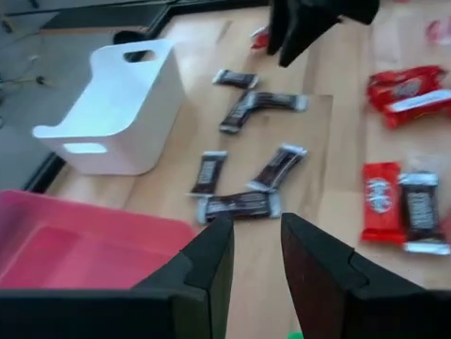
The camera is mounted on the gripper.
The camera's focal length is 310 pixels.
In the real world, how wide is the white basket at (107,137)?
20.9 centimeters

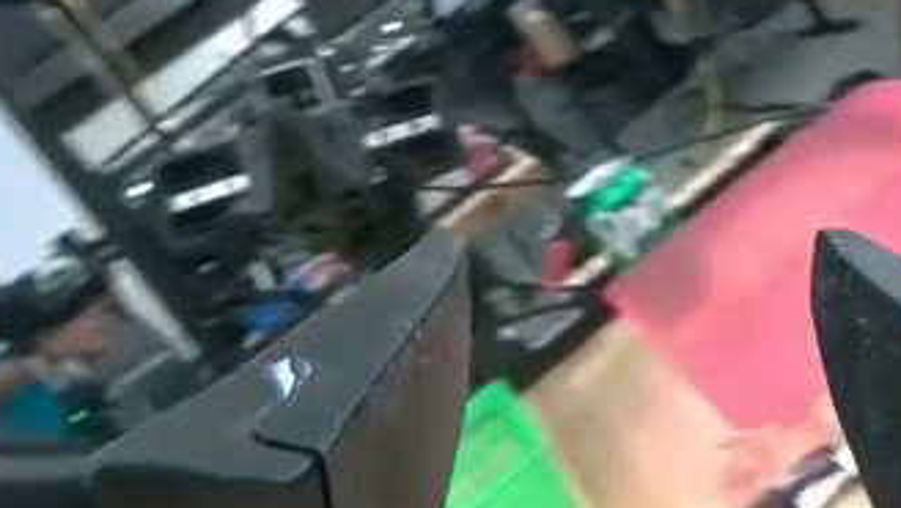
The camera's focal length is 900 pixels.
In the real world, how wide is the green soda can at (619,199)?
6.1 centimeters

